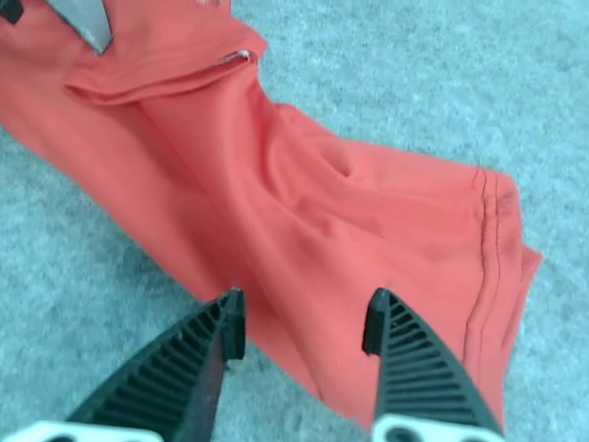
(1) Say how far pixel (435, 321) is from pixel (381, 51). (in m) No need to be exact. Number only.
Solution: 0.18
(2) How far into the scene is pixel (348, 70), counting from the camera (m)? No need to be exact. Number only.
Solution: 0.27
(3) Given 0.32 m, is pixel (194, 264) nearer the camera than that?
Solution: Yes.
